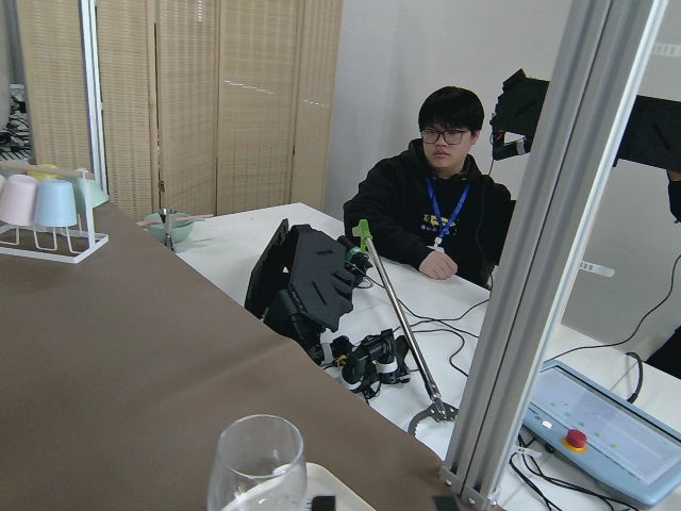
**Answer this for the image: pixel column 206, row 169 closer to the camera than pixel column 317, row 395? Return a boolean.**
false

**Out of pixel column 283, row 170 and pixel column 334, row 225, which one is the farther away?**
pixel column 283, row 170

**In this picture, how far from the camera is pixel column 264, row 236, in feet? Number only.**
5.0

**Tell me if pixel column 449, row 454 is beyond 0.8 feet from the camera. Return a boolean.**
true

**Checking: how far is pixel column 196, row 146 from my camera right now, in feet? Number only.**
6.6

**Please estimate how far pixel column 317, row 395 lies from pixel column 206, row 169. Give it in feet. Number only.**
5.2

